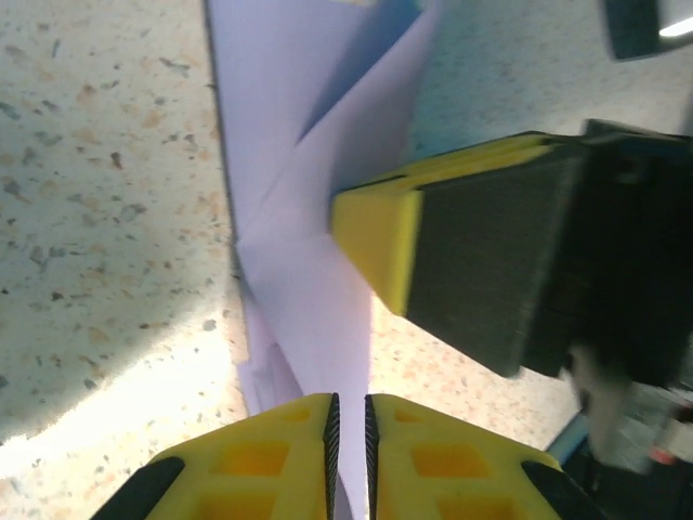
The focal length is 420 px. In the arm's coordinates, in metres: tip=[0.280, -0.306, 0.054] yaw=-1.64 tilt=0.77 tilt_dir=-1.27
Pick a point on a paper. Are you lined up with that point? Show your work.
Paper: at (318, 76)
Where the gripper would land if it went straight down: (251, 349)
Gap right in the image ≈ 0.026 m
Gap up in the image ≈ 0.080 m
Image right, in the arm's axes = (cos(yaw), sin(yaw)) = (cos(-1.64), sin(-1.64)) = (-0.069, -0.998)
Image up, in the arm's axes = (-sin(yaw), cos(yaw)) = (0.998, -0.069)
Move = gap right * image right + gap up * image up = 0.026 * (-0.069, -0.998) + 0.080 * (0.998, -0.069) = (0.078, -0.031) m
Target = tip + move = (0.280, -0.306) + (0.078, -0.031) = (0.358, -0.337) m
Length of the move = sqrt(0.078^2 + (-0.031)^2) = 0.084 m
Lined up (within 0.02 m)? 0.084 >= 0.02, so no
